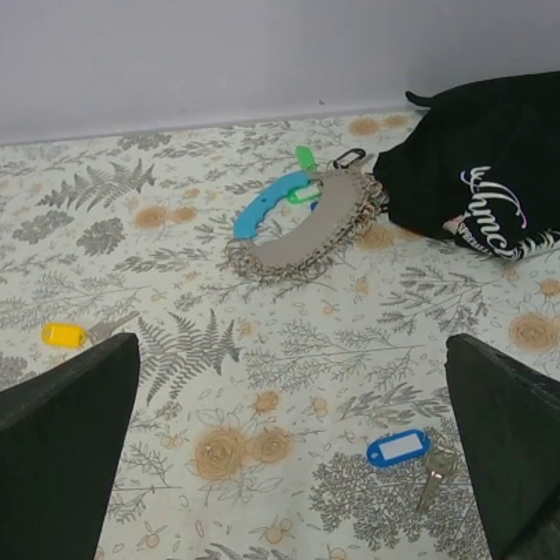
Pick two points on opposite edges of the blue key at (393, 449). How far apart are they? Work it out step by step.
Physical size: about 5.0 cm
Edge pixels: (366, 457), (430, 439)
Apparent size = sqrt((430 - 366)^2 + (457 - 439)^2) = 66 px
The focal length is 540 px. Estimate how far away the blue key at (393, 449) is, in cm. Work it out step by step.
Depth = focal length * physical size / apparent size = 540 * 5.0 / 66 = 40.9 cm
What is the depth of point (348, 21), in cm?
65.4
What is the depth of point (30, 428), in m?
0.09
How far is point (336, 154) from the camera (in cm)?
65.9
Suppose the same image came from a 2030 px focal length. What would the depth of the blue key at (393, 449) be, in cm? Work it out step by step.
Depth = focal length * physical size / apparent size = 2030 * 5.0 / 66 = 153.8 cm
